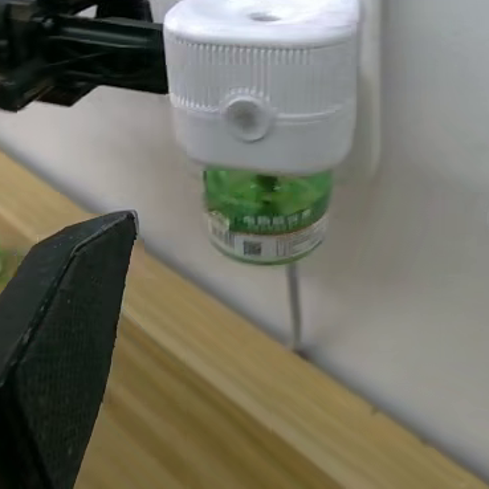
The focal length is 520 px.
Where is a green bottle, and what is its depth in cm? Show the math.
Pixel: (267, 220)
Endpoints: (207, 215), (326, 219)
Size in the image = sqrt((326 - 207)**2 + (219 - 215)**2) = 119 px
Physical size ~ 4.1 cm
Depth = focal length * physical size / size in the image = 520 * 4.1 / 119 = 17.9 cm
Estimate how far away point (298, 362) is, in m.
0.357
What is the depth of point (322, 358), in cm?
39.5
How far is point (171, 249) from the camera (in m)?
0.448
